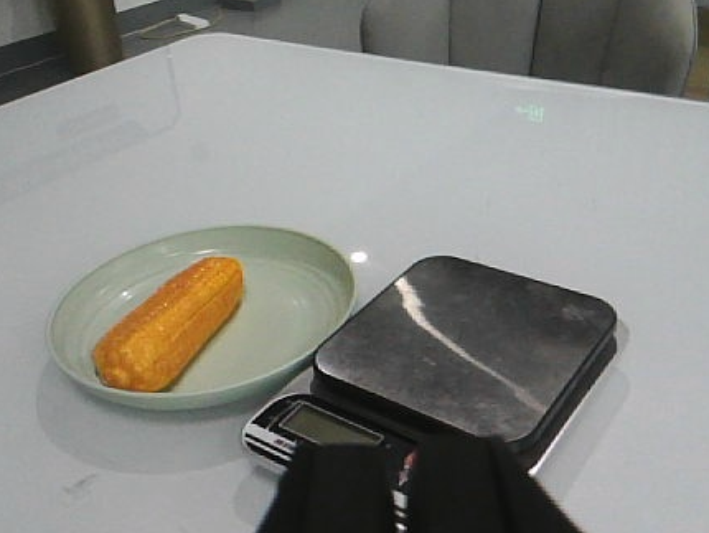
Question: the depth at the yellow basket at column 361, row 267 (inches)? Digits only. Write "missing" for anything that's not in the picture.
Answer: missing

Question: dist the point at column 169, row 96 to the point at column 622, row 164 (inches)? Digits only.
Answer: 21.0

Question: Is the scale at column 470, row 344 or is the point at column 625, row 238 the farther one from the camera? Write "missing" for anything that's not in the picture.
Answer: point at column 625, row 238

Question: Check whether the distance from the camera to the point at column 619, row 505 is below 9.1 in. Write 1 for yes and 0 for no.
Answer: 0

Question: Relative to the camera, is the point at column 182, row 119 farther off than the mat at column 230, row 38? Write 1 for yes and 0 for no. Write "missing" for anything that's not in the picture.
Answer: missing

